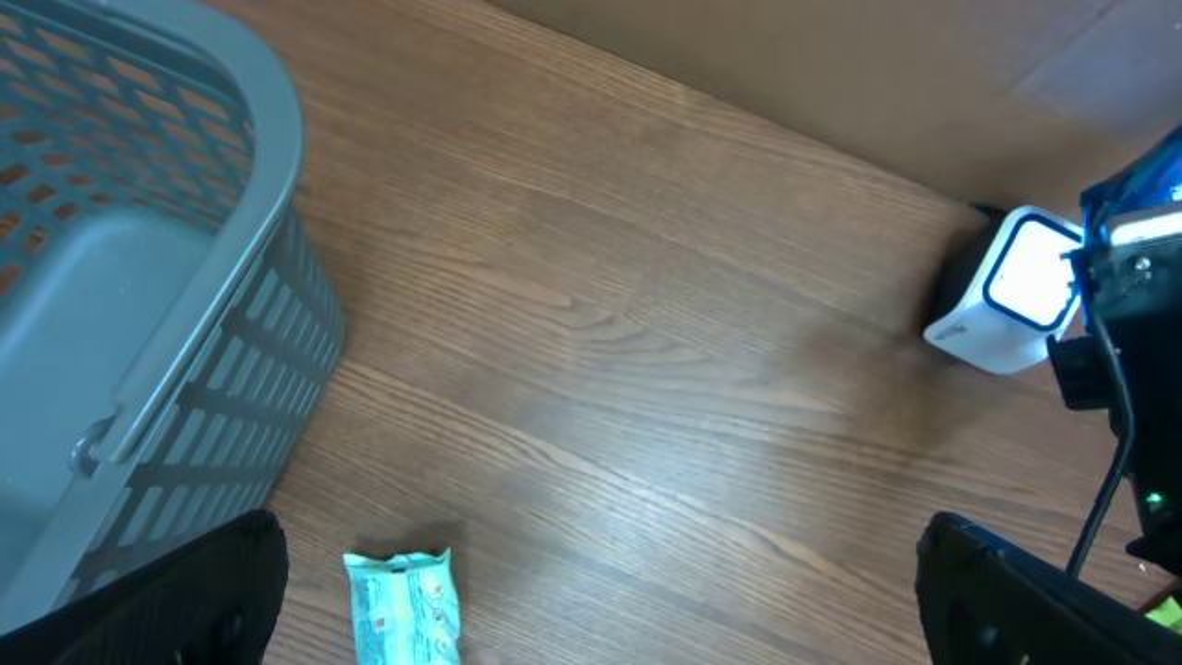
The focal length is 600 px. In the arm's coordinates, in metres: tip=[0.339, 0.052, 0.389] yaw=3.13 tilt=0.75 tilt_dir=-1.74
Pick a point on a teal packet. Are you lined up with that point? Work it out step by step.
Teal packet: at (398, 610)
Spot straight below the gripper: (519, 515)
Offset right in the picture ≈ -0.081 m
Offset up in the picture ≈ -0.064 m
Picture right, in the arm's axes = (cos(yaw), sin(yaw)) = (cos(3.13), sin(3.13)) = (-1.000, 0.012)
Picture up, in the arm's axes = (-sin(yaw), cos(yaw)) = (-0.012, -1.000)
Move = offset right * picture right + offset up * picture up = -0.081 * (-1.000, 0.012) + (-0.064) * (-0.012, -1.000) = (0.082, 0.063) m
Target = tip + move = (0.339, 0.052) + (0.082, 0.063) = (0.421, 0.115) m
Length of the move = sqrt(0.082^2 + 0.063^2) = 0.103 m
Lined up (within 0.02 m)? 0.103 >= 0.02, so no
